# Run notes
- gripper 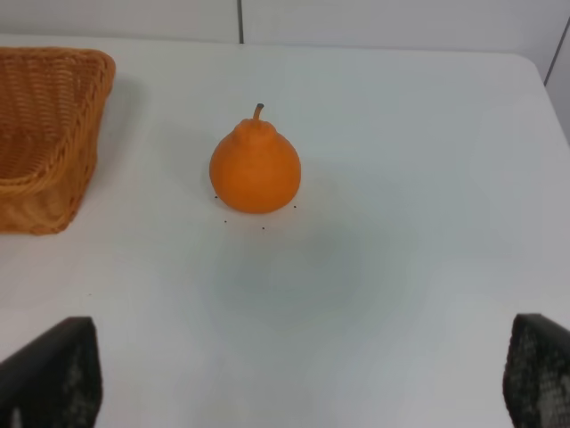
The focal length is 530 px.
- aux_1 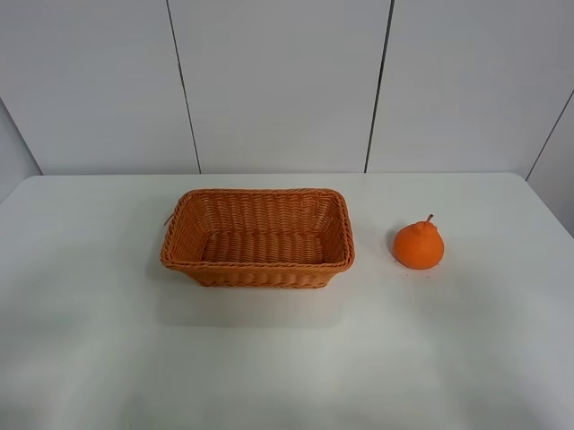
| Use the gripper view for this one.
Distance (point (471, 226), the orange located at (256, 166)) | 20 cm |
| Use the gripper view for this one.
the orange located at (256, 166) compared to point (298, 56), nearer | the orange located at (256, 166) |
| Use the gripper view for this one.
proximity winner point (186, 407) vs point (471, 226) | point (186, 407) |
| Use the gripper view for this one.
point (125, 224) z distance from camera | 50 cm |
